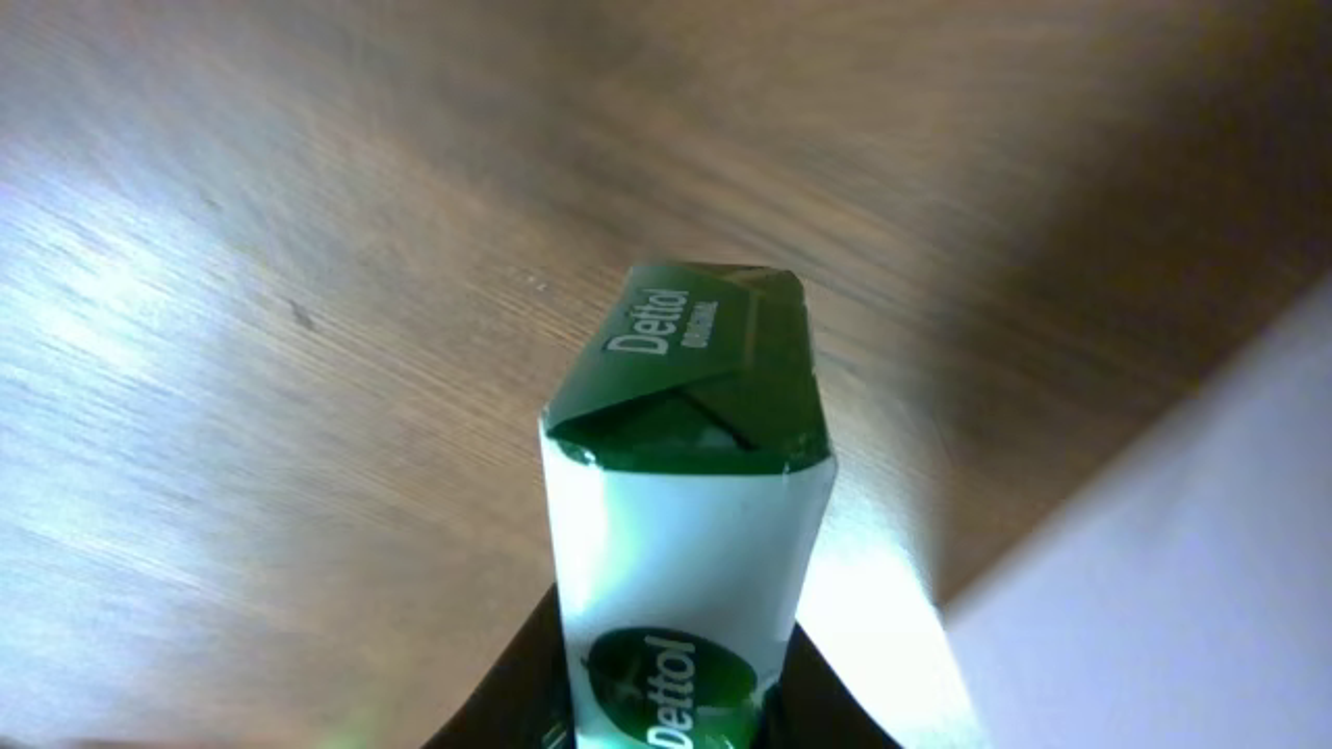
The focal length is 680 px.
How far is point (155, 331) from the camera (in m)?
0.180
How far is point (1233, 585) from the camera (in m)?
0.196
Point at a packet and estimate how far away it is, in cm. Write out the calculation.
Location: (687, 479)
Edge pixels: (548, 505), (827, 505)
Size in the image = 827 − 548 = 279 px
True size ≈ 2.5 cm
Distance = focal length × true size ÷ size in the image = 680 × 2.5 ÷ 279 = 6.1 cm
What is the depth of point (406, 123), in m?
0.153
